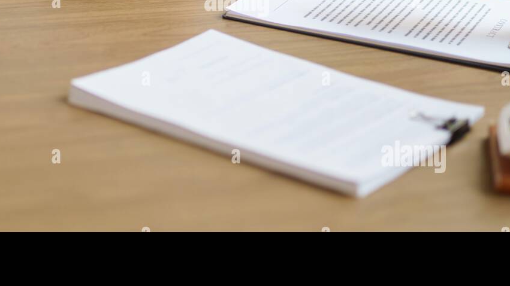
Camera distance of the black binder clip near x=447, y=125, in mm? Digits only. 798
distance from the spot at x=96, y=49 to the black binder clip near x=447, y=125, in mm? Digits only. 304
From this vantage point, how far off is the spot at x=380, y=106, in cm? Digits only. 82.0
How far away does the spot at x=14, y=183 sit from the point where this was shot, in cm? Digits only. 75.4
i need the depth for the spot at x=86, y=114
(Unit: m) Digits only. 0.828
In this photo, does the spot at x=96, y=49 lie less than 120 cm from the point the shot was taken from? yes
